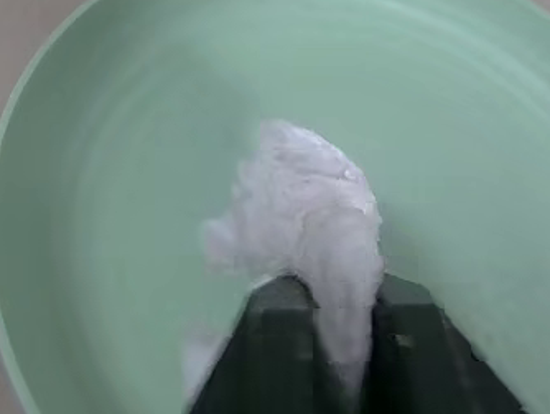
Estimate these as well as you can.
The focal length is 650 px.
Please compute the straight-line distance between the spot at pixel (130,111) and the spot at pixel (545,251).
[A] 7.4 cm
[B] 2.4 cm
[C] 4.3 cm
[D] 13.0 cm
D
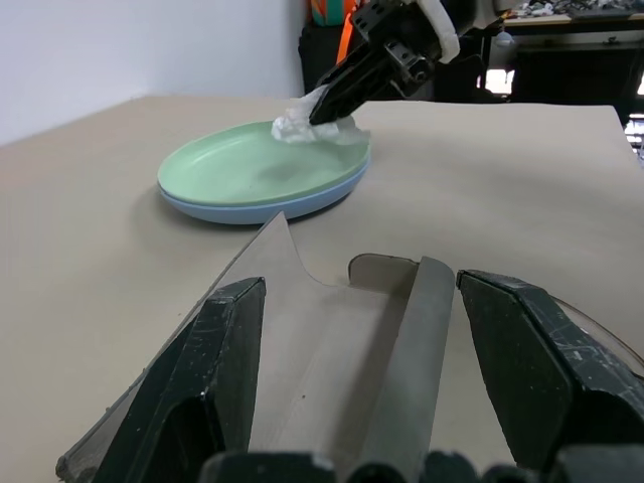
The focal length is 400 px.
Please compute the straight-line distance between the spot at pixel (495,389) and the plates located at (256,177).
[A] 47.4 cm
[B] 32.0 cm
B
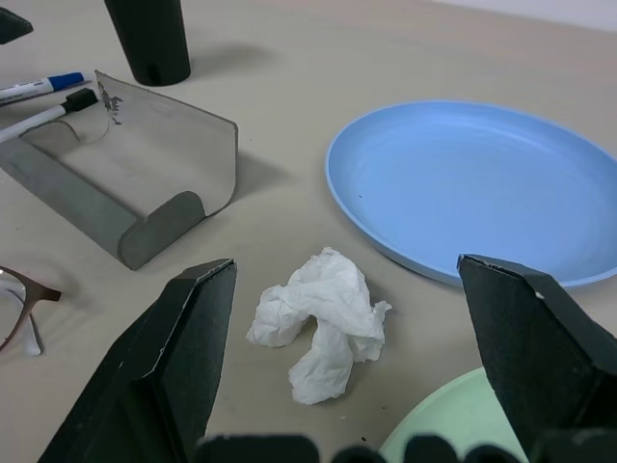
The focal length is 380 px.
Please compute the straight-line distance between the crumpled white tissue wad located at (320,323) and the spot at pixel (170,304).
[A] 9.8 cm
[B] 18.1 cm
A
